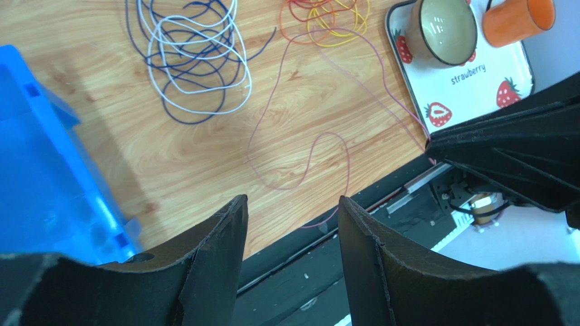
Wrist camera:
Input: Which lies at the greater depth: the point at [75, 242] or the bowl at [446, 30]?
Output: The bowl at [446, 30], by depth.
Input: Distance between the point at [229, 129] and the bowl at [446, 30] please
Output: ~41.2 centimetres
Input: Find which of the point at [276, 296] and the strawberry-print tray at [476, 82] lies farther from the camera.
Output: The strawberry-print tray at [476, 82].
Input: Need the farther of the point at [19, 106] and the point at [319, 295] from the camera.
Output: The point at [319, 295] sits farther back.
